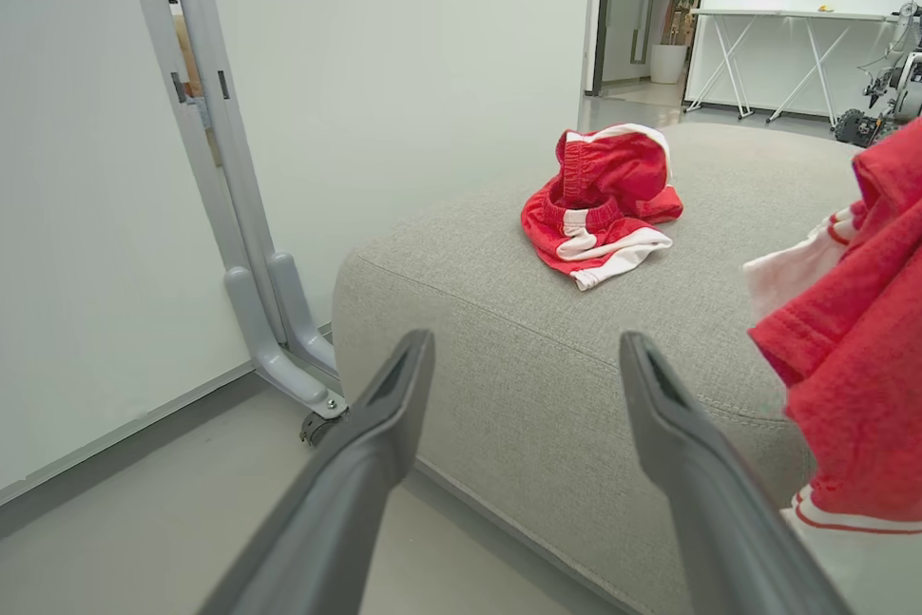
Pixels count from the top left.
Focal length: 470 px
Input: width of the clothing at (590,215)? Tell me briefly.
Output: About 14.4 centimeters.
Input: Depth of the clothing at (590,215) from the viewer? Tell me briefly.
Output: Roughly 44.2 centimeters.
